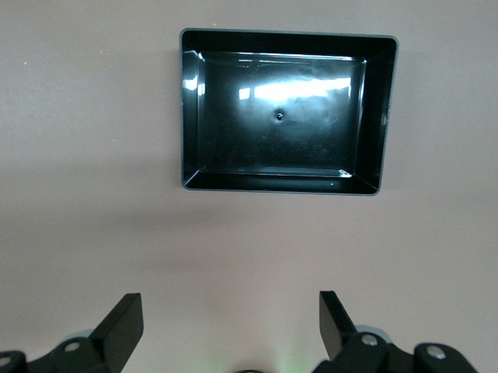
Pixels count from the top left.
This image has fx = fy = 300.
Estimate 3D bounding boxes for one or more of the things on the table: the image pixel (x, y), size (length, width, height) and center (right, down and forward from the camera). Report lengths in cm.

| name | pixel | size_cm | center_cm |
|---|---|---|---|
| black plastic tray | [263, 111] | [33.5, 25.6, 7.5] | [5.7, -12.1, 52.3] |

